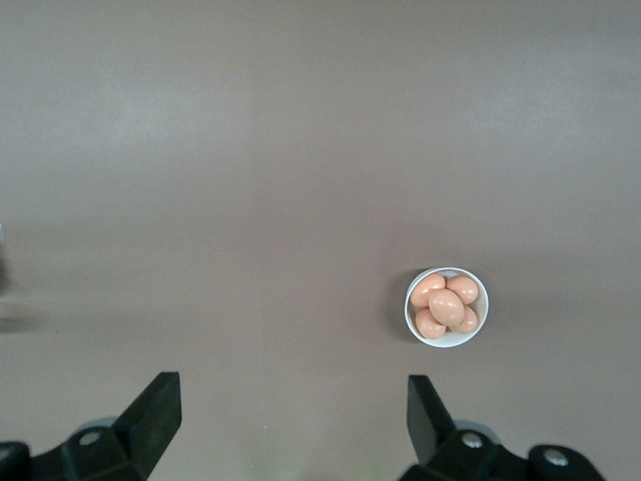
The eggs at <446, 306> sideways from the fingers: how far? Report lengths in inches. Return JSON. Use signs: + is right.
Answer:
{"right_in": 7.1}
how far forward must the claw go to be level with the eggs at <446, 306>
Report lengths in inches. Return JSON.
Answer:
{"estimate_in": 13.7}
